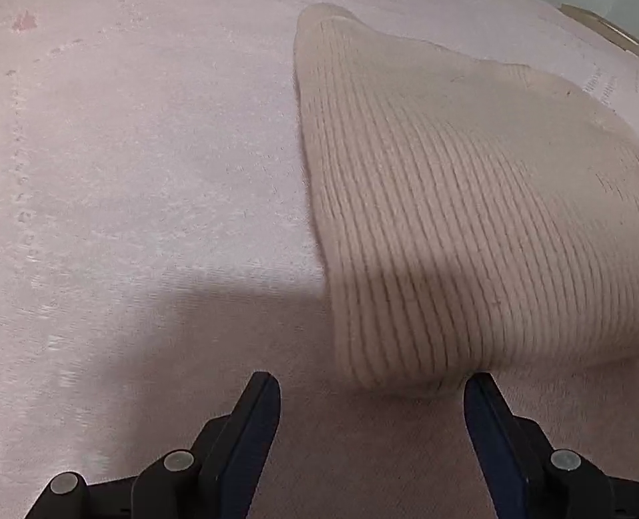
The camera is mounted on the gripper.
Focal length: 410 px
The beige ribbed knit garment at pixel <485, 213> and the pink bedspread at pixel <79, 213> are 0.182 m apart.
From where the picture was taken, the beige ribbed knit garment at pixel <485, 213> is about 0.142 m away.
From where the picture was taken, the pink bedspread at pixel <79, 213> is about 0.176 m away.
In this image, the depth of pixel <49, 76> is roughly 0.258 m.
A straight line from pixel <285, 296> to pixel <183, 440> would be 0.070 m long.
The distance between the lens and pixel <183, 440> is 0.121 m.
